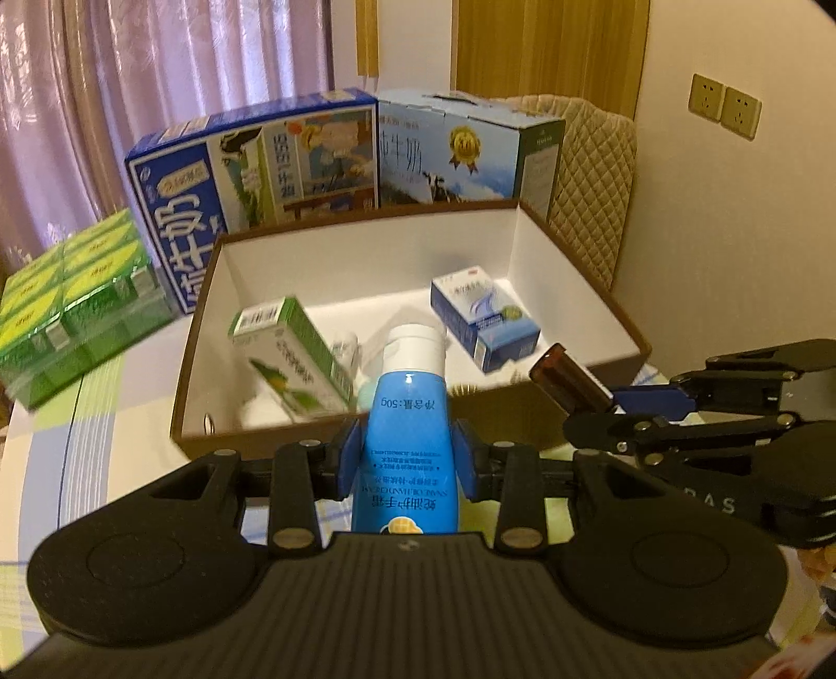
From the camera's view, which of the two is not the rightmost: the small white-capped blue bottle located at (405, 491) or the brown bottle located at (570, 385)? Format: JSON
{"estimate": "the small white-capped blue bottle"}
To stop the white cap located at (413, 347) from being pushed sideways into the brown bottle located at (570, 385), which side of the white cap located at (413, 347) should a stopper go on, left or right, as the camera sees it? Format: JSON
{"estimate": "right"}
